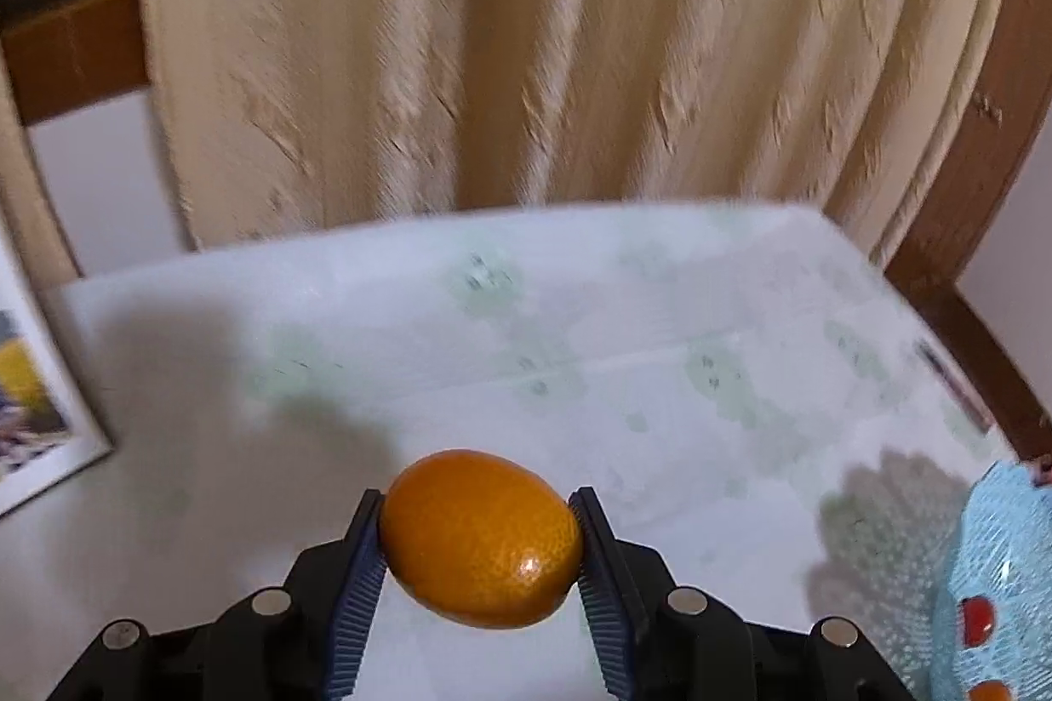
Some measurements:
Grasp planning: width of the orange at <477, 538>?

42 mm

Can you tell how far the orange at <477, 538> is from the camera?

94 mm

